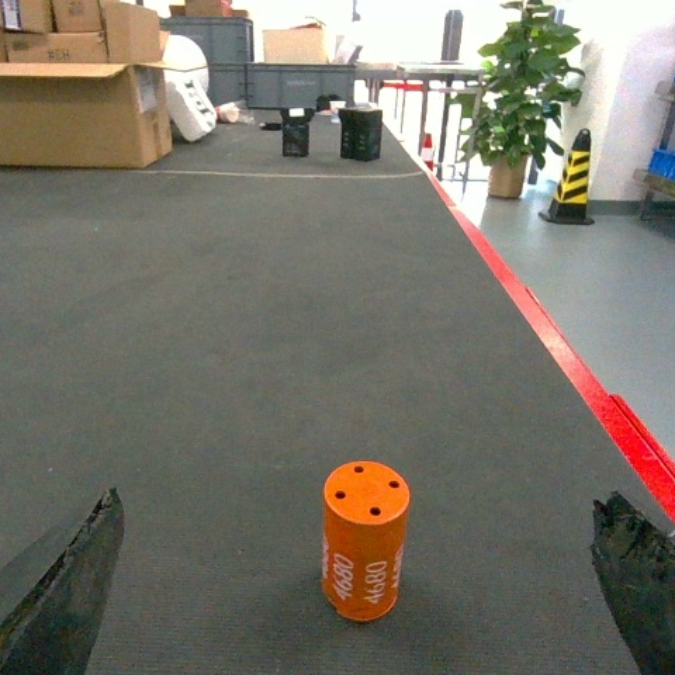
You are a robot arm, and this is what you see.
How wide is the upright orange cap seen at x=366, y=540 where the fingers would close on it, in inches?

1.6 inches

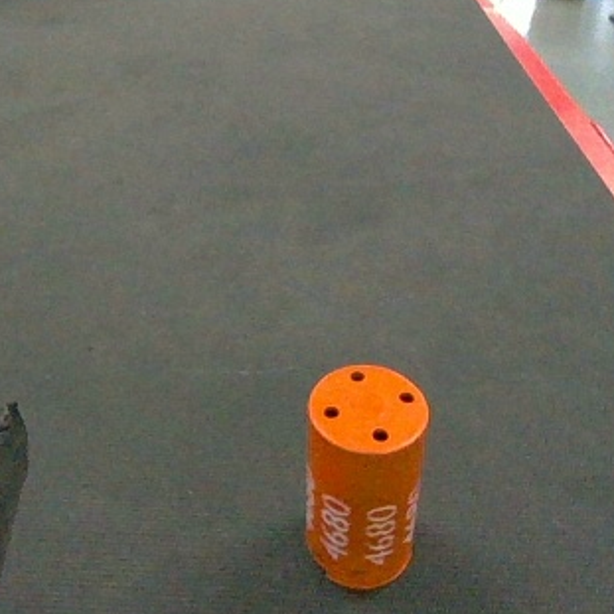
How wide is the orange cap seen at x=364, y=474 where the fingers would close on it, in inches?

1.6 inches

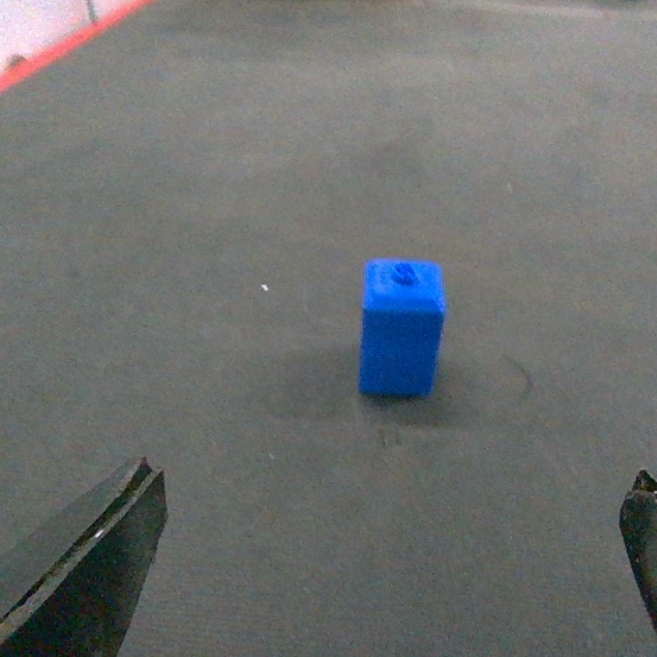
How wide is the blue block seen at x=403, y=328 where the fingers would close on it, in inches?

1.7 inches

